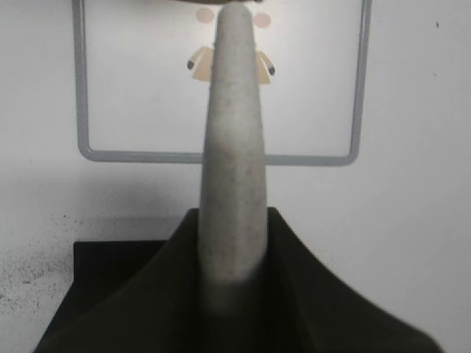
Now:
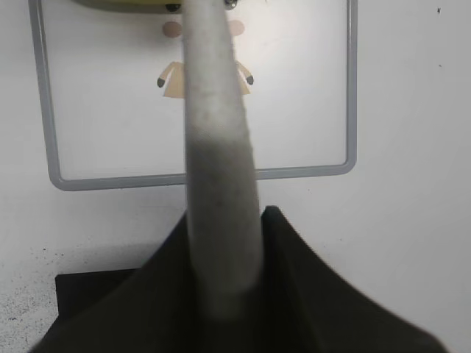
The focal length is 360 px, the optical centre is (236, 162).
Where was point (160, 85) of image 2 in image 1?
[189, 67]
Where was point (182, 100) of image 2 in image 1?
[208, 84]
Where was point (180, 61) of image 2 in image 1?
[210, 46]
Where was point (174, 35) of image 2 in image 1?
[206, 21]
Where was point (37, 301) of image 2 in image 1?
[52, 266]
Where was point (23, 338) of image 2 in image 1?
[35, 302]
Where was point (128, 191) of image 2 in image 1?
[149, 166]
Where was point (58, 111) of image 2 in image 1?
[90, 85]
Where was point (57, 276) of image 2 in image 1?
[74, 243]
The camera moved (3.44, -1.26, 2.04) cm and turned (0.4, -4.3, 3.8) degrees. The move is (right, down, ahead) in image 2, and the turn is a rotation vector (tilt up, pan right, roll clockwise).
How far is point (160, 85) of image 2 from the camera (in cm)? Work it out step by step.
Same point in image 1: (189, 67)
Lens distortion: small
With the camera's turn undone = (189, 67) rotated by (-0.4, 4.3, -3.8) degrees = (210, 73)
Parallax in x = 210 - 160 = 50 px
Pixels from centre = 210 - 236 = -26 px
Depth = (focal length * move right - pixels from centre * move ahead) / parallax = (360 * 3.44 - (-26) * 2.04) / 50 = (1238.4 - (-53.04)) / 50 = 1291.44 / 50 = 25.8 cm
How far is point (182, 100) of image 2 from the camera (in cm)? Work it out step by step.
Same point in image 1: (208, 84)
Lens distortion: small
With the camera's turn undone = (208, 84) rotated by (-0.4, 4.3, -3.8) degrees = (230, 88)
Parallax in x = 230 - 182 = 48 px
Pixels from centre = 230 - 236 = -6 px
Depth = (focal length * move right - pixels from centre * move ahead) / parallax = (360 * 3.44 - (-6) * 2.04) / 48 = (1238.4 - (-12.24)) / 48 = 1250.64 / 48 = 26.1 cm
